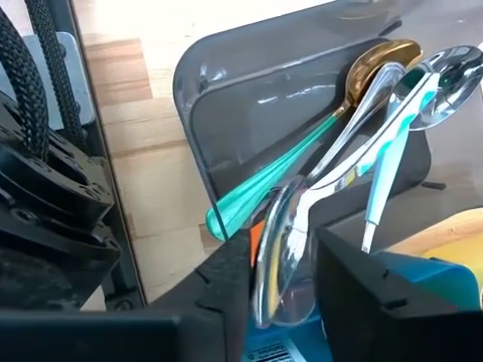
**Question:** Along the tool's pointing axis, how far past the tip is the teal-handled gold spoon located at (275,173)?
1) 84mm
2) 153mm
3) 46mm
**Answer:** 1)

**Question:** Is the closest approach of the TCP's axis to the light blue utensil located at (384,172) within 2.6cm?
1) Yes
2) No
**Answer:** 2)

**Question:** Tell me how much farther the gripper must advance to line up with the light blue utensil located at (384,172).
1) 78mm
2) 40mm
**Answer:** 1)

